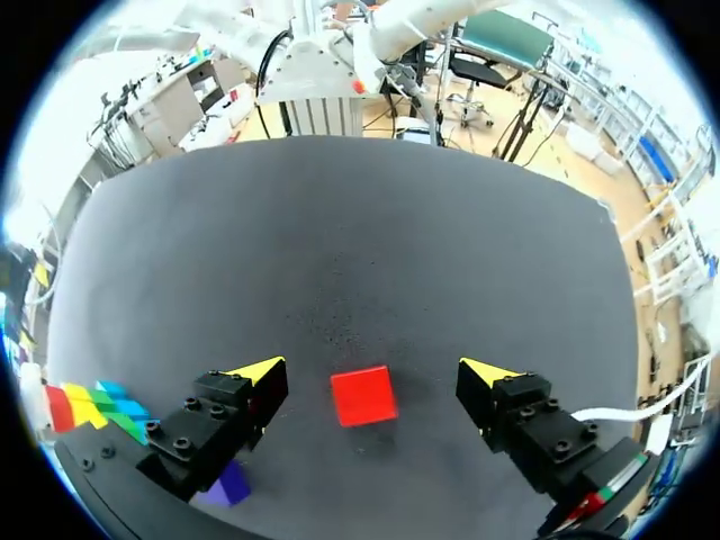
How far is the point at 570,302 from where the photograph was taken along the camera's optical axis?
0.521 ft

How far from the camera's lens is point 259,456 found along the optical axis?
0.12 metres

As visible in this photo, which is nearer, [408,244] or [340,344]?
[340,344]

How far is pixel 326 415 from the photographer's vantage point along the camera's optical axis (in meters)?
0.13

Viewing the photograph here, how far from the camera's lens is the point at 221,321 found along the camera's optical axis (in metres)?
0.16

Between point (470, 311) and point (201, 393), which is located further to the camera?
point (470, 311)

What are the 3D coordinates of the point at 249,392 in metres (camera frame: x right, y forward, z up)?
(-0.045, 0.071, -0.043)

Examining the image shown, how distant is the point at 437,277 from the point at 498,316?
0.06m

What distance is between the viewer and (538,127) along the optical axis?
1.59 metres

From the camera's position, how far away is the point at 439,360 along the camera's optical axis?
147 mm

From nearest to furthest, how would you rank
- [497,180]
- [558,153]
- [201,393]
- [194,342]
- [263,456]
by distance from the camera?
1. [201,393]
2. [263,456]
3. [194,342]
4. [497,180]
5. [558,153]

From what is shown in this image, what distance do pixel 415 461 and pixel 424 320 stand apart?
0.10 m

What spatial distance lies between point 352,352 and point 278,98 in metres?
0.56

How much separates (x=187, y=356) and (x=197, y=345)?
0.02 m

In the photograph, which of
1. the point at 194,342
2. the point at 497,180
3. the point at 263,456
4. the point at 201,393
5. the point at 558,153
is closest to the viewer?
the point at 201,393

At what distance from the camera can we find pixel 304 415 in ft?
0.43

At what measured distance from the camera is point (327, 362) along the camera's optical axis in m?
0.15

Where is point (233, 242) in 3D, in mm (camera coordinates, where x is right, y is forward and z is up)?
(-123, 185, 29)

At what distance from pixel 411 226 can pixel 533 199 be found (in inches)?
5.91

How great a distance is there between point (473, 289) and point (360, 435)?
13.1 centimetres

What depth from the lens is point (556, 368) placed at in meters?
0.14

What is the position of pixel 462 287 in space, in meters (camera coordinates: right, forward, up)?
(0.068, 0.167, -0.009)
